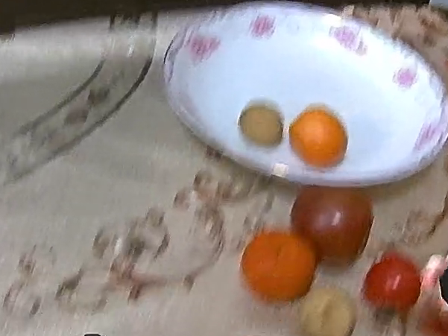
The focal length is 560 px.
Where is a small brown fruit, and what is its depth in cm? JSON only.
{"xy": [260, 123], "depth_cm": 30.9}
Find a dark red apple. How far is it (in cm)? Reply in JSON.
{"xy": [332, 220], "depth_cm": 25.8}
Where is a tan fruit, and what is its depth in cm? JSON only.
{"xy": [327, 317], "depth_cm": 23.8}
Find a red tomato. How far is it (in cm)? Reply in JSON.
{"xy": [392, 281], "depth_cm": 24.8}
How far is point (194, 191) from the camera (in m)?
0.310
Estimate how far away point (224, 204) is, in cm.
30.5
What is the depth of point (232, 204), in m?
0.305
